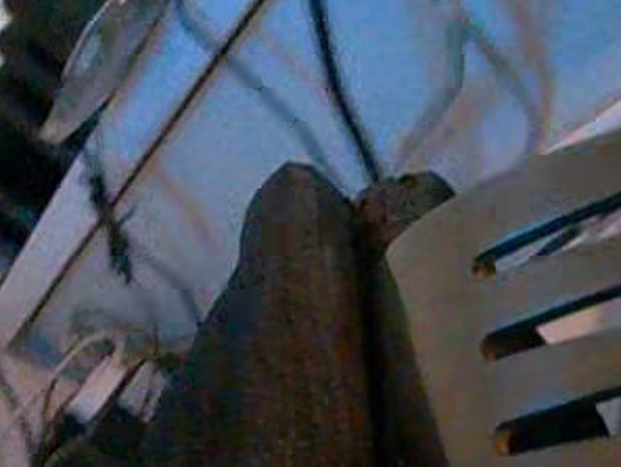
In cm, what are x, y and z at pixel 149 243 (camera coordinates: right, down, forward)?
(-11.9, 0.7, 61.7)

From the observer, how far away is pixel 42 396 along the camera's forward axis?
816mm

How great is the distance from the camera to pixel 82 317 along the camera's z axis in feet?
2.479

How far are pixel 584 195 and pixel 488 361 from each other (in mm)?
16

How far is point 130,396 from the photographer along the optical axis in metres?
0.655

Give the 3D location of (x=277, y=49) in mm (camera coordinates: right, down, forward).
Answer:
(-18, -96, 428)

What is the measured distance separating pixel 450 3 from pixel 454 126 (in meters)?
0.080

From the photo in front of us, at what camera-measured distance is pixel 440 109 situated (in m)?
0.414

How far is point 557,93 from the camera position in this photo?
1.281ft

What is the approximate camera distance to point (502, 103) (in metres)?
0.406

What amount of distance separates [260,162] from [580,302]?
0.432 m

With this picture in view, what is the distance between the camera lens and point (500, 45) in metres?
0.380

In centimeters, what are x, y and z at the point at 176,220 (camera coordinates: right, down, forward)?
(-9.3, -0.9, 57.8)

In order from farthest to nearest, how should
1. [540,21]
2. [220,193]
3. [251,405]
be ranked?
[220,193], [540,21], [251,405]

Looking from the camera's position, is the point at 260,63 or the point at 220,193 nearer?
the point at 260,63

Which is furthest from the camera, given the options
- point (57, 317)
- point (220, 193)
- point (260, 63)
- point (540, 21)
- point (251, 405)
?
point (57, 317)

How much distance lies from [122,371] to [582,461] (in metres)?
0.634

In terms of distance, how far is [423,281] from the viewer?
69 mm

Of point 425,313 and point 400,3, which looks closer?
point 425,313

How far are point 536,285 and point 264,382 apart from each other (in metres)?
0.023

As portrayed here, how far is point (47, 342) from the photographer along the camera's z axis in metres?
0.819

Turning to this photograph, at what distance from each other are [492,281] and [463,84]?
1.145ft

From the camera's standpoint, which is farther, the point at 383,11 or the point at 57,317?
the point at 57,317
